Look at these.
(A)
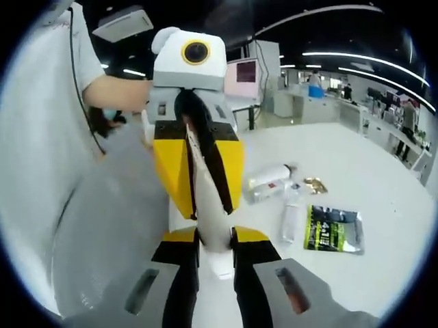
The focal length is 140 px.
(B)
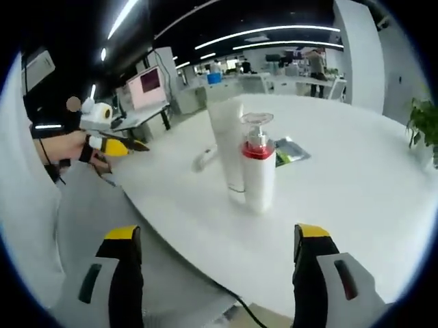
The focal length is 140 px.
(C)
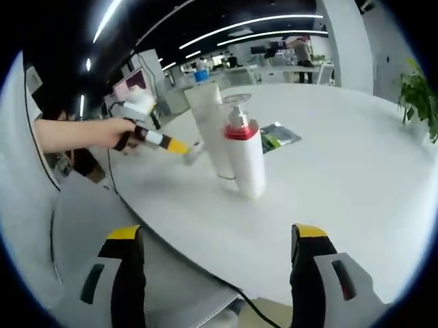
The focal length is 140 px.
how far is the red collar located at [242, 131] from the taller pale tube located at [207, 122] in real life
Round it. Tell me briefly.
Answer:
6cm or so.
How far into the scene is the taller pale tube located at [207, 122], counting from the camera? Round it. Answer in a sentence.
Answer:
The camera is 20cm from the taller pale tube located at [207, 122].
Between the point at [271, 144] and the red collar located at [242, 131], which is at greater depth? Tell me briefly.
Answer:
The point at [271, 144].
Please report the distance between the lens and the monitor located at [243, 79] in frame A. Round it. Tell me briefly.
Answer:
68cm, roughly.
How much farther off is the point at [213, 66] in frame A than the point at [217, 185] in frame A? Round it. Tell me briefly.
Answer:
Around 3cm deeper.
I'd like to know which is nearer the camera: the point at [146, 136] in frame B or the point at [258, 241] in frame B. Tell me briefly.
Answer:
Looks like the point at [258, 241] in frame B.
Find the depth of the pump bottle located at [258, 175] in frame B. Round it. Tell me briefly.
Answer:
Depth: 19cm.
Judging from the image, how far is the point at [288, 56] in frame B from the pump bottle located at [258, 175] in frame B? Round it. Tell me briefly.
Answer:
533cm
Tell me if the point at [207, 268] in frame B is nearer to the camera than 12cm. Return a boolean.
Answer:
False
